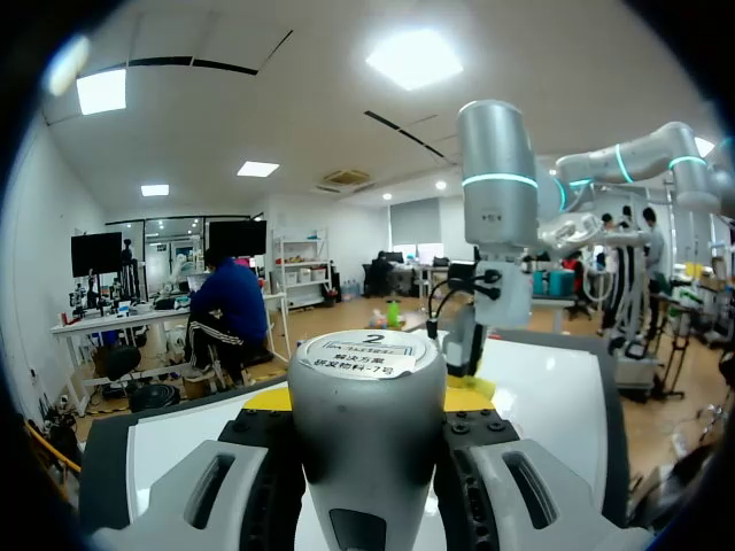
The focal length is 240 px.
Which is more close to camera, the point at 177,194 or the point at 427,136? point at 427,136
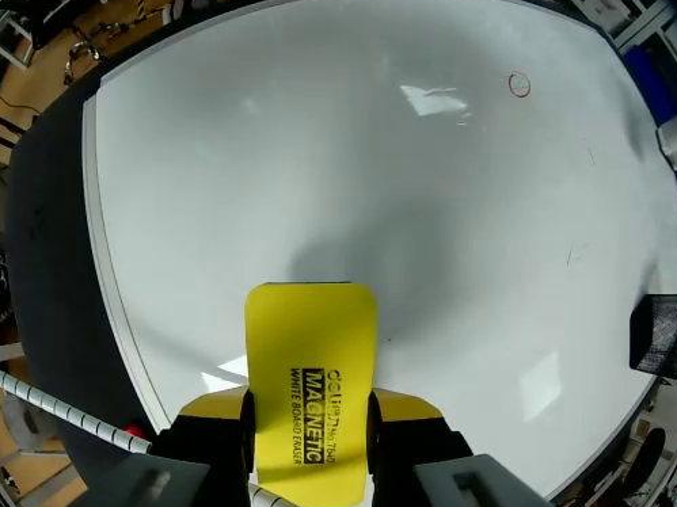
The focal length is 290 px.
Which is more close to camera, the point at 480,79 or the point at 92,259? point at 92,259
